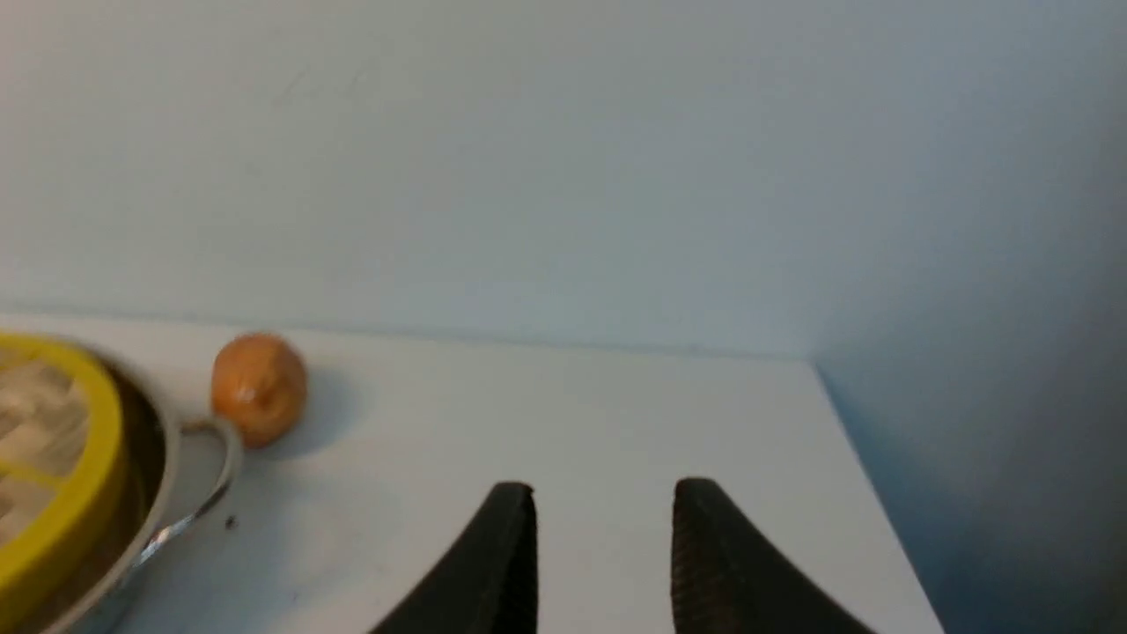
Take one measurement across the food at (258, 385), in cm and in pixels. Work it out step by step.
True size ≈ 7.4 cm
Edge pixels: (223, 347), (294, 424)
Size in pixels = sqrt((294 - 223)^2 + (424 - 347)^2) = 105 px
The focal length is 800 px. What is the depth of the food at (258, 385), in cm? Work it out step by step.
Depth = focal length * true size / size in pixels = 800 * 7.4 / 105 = 56.4 cm
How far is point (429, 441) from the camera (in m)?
0.59
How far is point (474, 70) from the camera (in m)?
0.57
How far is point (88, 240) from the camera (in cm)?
64.2
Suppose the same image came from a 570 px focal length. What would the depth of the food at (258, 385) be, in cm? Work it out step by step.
Depth = focal length * true size / size in pixels = 570 * 7.4 / 105 = 40.2 cm
